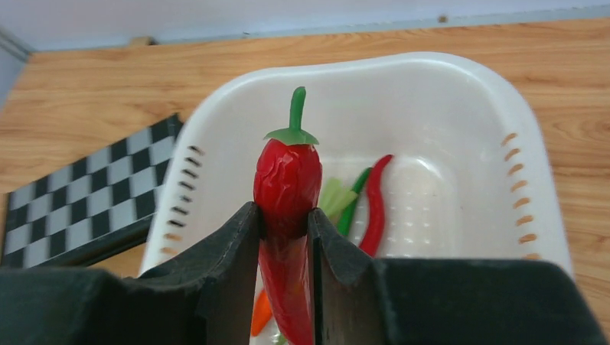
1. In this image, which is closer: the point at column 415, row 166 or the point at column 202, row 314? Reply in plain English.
Pretty sure it's the point at column 202, row 314.
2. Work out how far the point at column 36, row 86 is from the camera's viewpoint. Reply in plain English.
66.1cm.
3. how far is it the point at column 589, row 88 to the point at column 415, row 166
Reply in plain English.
That's roughly 21.8cm.
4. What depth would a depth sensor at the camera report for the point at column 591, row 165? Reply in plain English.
Looks like 34.9cm.
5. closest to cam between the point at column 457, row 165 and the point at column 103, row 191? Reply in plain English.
The point at column 457, row 165, it seems.
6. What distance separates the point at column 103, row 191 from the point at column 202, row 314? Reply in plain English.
Best guess: 47.2cm.
